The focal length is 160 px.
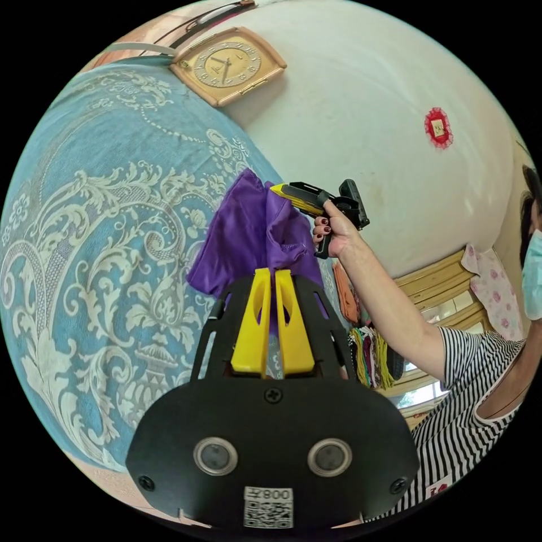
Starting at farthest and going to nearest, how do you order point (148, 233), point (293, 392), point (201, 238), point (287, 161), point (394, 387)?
point (394, 387) → point (287, 161) → point (201, 238) → point (148, 233) → point (293, 392)

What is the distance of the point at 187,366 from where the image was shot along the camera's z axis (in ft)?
0.618

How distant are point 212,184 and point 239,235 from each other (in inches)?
6.90

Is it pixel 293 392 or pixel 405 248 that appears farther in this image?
pixel 405 248

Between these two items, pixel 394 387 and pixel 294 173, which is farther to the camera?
pixel 394 387

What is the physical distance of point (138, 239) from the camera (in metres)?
0.183

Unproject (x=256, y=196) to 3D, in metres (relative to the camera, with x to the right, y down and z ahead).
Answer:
(-0.060, -0.283, 0.527)

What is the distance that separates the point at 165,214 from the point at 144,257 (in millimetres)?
95

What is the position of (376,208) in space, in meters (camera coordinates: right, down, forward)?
(0.932, -0.603, 1.174)

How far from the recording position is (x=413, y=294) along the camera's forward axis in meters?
1.718

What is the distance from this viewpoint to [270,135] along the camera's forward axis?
76.6cm

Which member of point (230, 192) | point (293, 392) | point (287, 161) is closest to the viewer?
point (293, 392)

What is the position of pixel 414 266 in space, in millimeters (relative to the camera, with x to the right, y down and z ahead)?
(2154, -136, 1826)

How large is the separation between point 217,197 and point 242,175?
21.7cm

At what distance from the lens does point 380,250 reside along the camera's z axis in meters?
1.600

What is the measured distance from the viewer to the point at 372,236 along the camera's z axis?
1.438 meters

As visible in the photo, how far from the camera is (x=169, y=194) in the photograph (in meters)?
0.251

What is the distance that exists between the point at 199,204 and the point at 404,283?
2676 mm

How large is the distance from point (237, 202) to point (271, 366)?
1.482ft

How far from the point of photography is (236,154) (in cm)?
56.0

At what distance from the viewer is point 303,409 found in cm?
4.3

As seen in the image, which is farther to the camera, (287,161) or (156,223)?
(287,161)

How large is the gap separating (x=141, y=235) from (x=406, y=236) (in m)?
2.134
